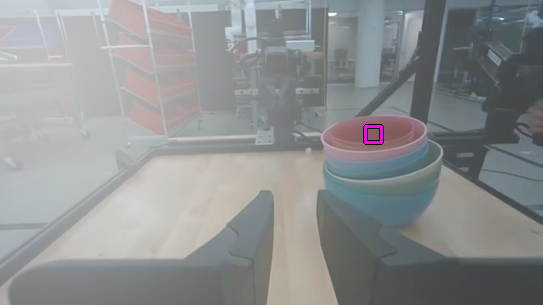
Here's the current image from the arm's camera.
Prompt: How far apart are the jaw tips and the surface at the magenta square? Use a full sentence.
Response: The separation between the fingertips and the surface at the magenta square measures 39.4 cm.

